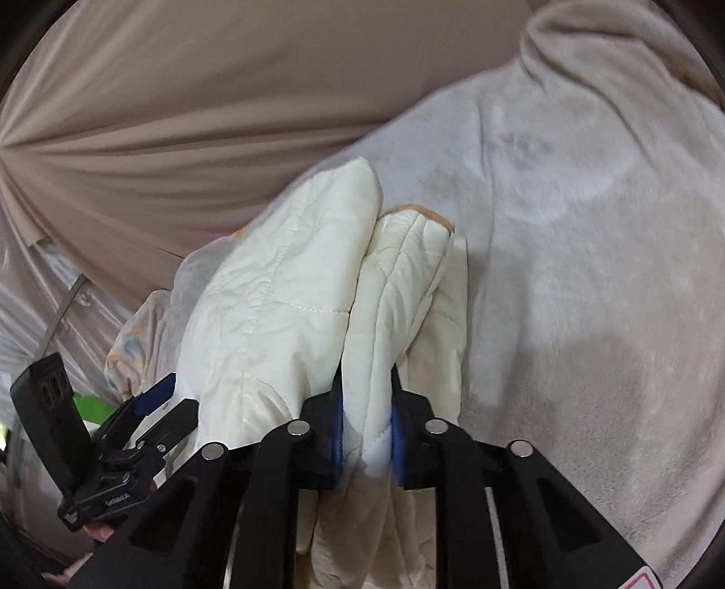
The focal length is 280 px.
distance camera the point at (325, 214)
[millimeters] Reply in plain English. The depth of the point at (325, 214) is 137 mm.
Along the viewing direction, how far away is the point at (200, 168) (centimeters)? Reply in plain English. The point at (200, 168) sits 42.8 cm from the camera.
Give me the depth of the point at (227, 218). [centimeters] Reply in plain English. In camera coordinates, the point at (227, 218) has a depth of 57.0 cm.
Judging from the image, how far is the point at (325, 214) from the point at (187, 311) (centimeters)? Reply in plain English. The segment joining the point at (325, 214) and the point at (187, 311) has a length of 63.2 cm.
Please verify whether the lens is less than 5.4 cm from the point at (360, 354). No
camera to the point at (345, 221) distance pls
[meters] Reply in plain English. The point at (345, 221) sits 0.129 m from the camera.
